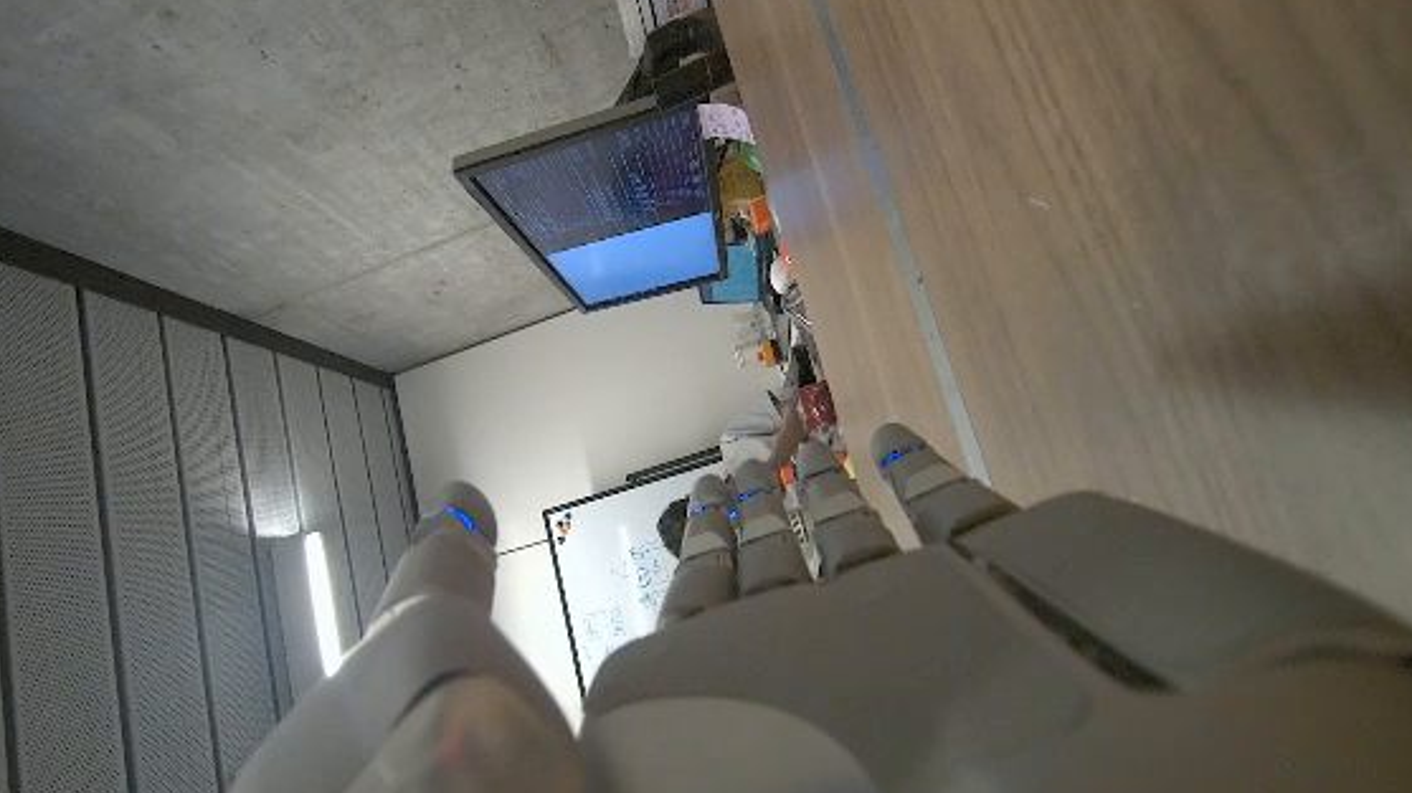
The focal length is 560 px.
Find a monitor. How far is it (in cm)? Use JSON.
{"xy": [594, 186], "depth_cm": 90.3}
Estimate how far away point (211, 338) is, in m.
1.74
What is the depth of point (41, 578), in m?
1.19
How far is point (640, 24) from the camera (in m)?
0.95
